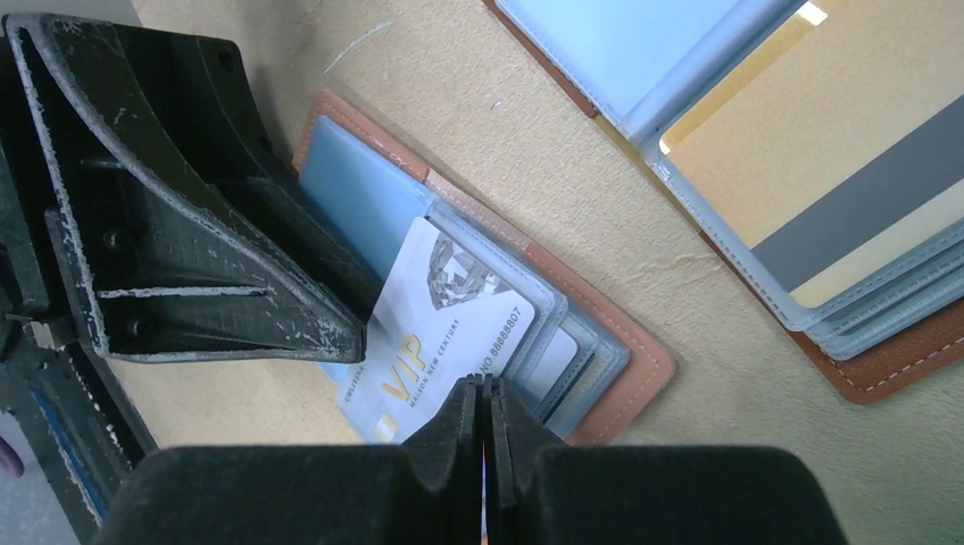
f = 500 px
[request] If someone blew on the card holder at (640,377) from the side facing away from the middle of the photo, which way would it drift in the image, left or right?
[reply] left
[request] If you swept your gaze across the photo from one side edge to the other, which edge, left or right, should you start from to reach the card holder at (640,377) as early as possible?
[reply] right
